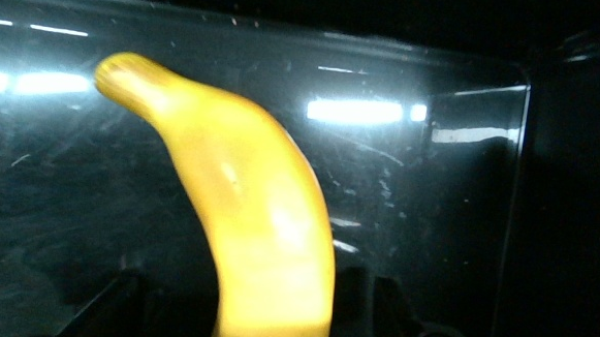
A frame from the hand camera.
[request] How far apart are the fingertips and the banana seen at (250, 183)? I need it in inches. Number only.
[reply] 2.9
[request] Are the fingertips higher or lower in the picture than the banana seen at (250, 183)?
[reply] lower
